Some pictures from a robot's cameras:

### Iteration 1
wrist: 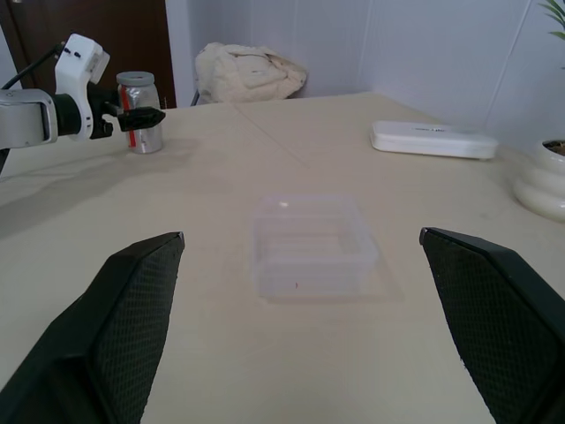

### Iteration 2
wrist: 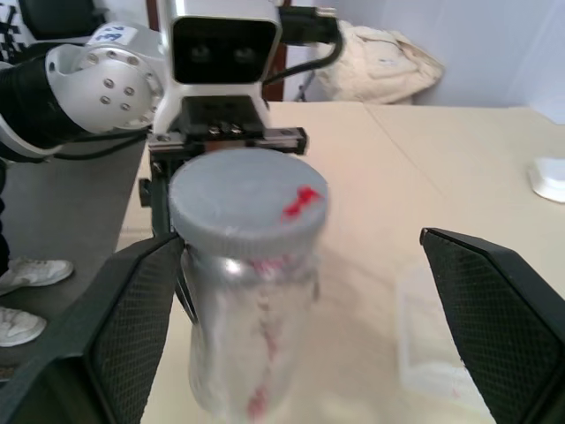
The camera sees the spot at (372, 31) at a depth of 1.124 m.
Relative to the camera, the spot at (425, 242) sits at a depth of 0.103 m.
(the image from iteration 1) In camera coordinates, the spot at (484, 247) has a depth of 0.078 m.
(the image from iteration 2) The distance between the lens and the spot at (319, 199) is 0.097 m.
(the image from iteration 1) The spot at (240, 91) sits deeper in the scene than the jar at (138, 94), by 0.673 m.
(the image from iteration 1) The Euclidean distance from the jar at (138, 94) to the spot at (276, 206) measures 0.260 m.
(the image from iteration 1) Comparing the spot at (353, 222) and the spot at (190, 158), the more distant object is the spot at (190, 158).
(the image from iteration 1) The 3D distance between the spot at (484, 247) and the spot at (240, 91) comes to 1.154 m.
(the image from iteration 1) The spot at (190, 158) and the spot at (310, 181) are 0.181 m apart.
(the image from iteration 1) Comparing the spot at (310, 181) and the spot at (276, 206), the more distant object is the spot at (310, 181).
